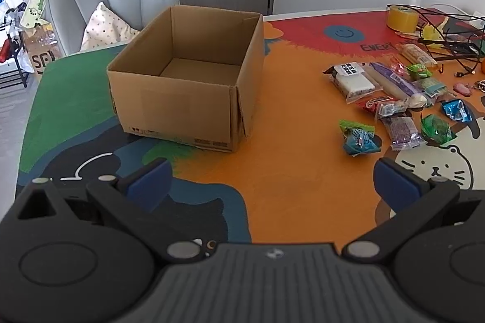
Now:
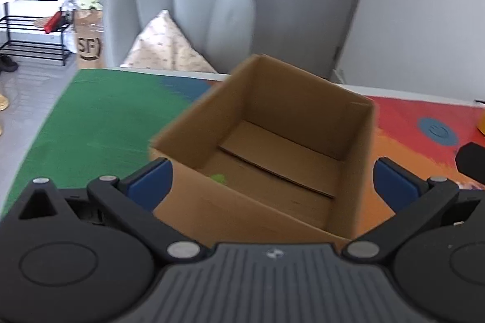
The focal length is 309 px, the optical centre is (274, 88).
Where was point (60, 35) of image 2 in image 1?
[14, 60]
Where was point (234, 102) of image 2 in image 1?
[160, 43]
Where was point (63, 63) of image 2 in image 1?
[24, 86]
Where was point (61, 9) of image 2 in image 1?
[9, 35]
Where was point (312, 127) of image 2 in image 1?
[223, 46]
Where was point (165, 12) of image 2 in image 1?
[101, 4]
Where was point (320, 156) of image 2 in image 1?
[236, 67]
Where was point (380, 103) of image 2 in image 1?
[288, 23]
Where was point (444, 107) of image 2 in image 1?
[352, 15]
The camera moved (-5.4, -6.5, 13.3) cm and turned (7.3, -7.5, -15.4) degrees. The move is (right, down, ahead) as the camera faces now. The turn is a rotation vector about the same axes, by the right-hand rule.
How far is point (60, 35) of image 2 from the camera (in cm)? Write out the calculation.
Match in image 1: (14, 60)
Lens distortion: too large to triangulate
Depth by eye ≈ 153.7 cm
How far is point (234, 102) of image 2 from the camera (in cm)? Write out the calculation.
Match in image 1: (160, 43)
Lens distortion: too large to triangulate
Depth by eye ≈ 35.0 cm
